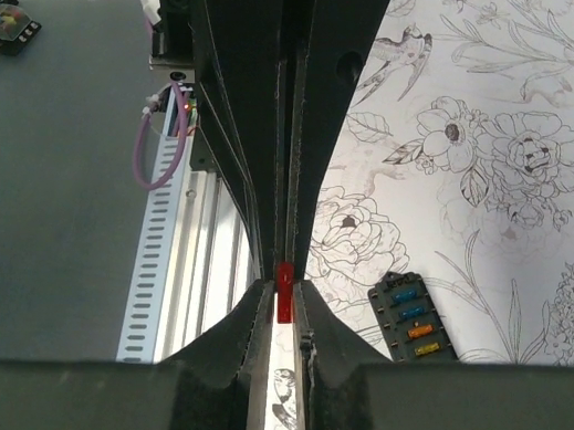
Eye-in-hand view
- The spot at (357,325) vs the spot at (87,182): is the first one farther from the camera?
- No.
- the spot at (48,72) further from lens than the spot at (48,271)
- Yes.
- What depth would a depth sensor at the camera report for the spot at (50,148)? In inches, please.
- 22.6 inches.
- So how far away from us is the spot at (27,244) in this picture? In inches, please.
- 20.0 inches.
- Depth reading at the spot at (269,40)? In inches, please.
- 4.6 inches.
